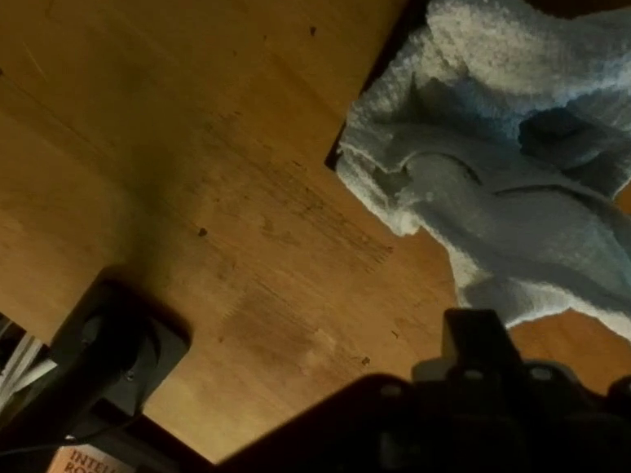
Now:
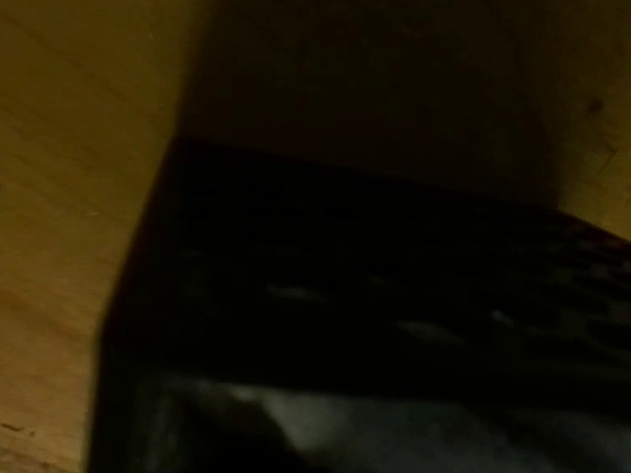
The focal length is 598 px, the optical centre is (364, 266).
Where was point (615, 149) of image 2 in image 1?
out of view
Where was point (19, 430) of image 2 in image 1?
[299, 165]
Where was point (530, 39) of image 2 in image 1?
out of view
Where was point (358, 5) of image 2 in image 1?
out of view
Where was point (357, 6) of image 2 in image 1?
out of view
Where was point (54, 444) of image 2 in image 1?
[314, 178]
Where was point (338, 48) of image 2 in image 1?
out of view
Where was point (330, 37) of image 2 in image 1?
out of view
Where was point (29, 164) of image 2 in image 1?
[331, 17]
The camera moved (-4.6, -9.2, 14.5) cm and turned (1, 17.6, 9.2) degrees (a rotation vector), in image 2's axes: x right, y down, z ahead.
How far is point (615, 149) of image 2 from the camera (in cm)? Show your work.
Same point in image 1: out of view, so can't triangulate
Depth by eye ≈ 21.1 cm
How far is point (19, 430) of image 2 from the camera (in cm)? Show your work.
Same point in image 1: (299, 165)
Lens distortion: small
Without the rotation = (299, 165) rotated by (-1, -17.6, -9.2) degrees = (85, 195)
Parallax in y = 195 − 430 = -235 px
Pixels from centre = 195 − 266 = -71 px
Depth = (focal length × move down − pixels from centre × move ahead) ÷ parallax = (598 × (-9.2) − (-71) × 14.5) ÷ (-235) = (-5501.6 − (-1029.5)) ÷ (-235) = -4472.1 ÷ (-235) = 19.0 cm
